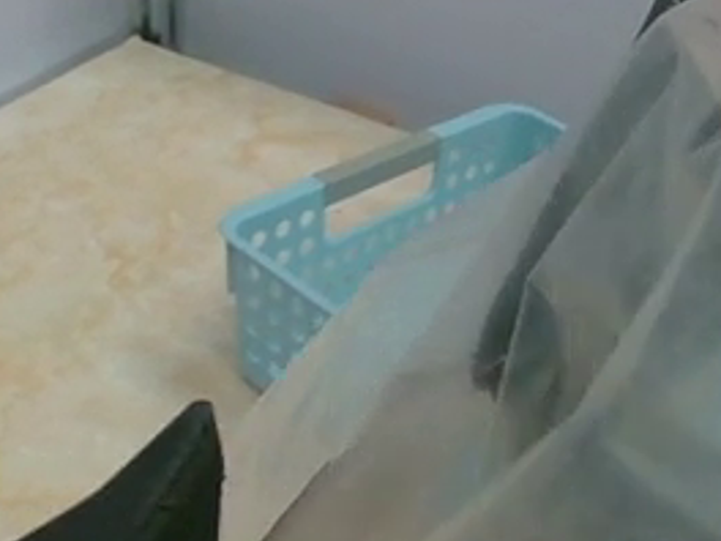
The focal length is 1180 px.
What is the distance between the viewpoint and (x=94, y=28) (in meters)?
0.863

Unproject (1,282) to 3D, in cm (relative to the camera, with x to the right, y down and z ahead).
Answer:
(-18.5, 0.6, 60.9)

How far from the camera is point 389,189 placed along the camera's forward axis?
27.45 inches

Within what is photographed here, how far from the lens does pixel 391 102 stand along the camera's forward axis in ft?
2.829

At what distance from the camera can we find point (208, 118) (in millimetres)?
769

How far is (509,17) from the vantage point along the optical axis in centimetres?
78.4

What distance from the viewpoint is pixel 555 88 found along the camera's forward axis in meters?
0.794

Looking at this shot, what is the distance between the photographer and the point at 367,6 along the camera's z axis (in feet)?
2.727

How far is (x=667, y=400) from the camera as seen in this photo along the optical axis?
74 millimetres

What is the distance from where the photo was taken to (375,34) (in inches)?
33.12
